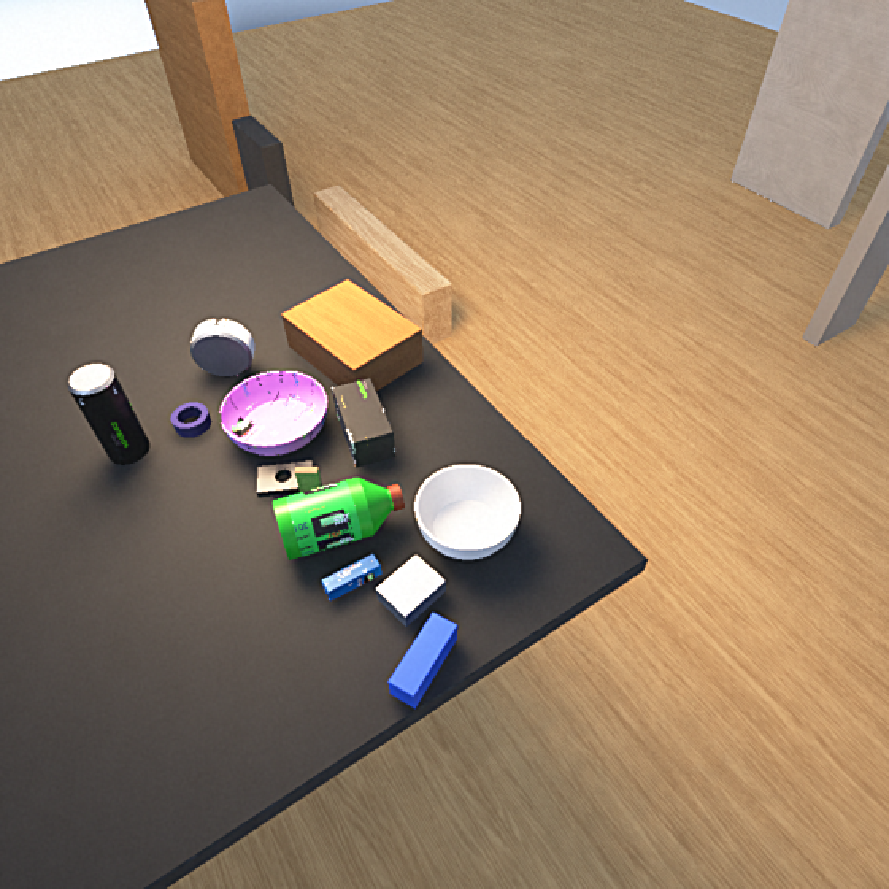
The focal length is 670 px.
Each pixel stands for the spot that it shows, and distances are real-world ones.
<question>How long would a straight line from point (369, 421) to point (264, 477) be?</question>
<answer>0.149 m.</answer>
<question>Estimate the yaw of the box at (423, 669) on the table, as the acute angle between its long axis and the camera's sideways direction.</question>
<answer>60 deg.</answer>
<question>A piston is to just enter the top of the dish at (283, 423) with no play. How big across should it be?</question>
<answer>0.136 m.</answer>
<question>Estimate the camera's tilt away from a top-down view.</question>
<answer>42 deg.</answer>
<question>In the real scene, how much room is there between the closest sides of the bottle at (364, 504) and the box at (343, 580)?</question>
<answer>0.023 m.</answer>
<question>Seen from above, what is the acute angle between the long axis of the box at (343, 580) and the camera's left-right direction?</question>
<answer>32 deg.</answer>
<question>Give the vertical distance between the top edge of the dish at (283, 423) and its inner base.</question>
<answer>0.037 m.</answer>
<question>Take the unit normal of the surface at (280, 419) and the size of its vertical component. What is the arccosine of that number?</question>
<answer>0 deg.</answer>
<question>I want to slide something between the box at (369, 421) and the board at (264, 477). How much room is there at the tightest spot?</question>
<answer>0.050 m.</answer>
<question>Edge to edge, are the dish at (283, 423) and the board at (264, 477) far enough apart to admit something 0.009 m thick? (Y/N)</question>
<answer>Y.</answer>
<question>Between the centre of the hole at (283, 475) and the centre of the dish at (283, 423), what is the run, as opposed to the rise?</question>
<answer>0.096 m.</answer>
